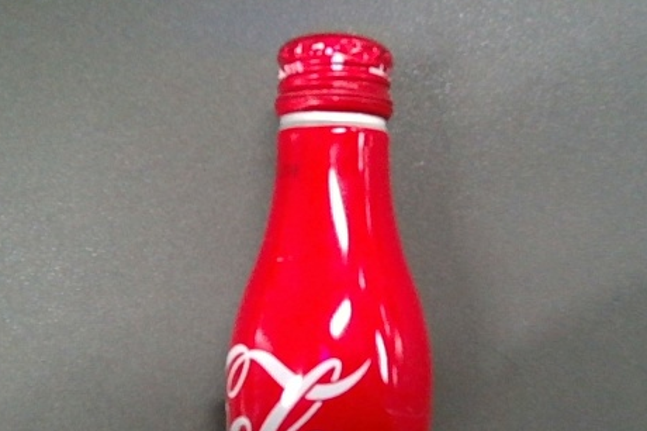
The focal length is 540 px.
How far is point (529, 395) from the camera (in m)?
0.163
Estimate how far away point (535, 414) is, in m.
0.164
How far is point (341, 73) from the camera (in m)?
0.118
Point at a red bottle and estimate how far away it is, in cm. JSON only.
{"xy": [328, 358], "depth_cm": 11.2}
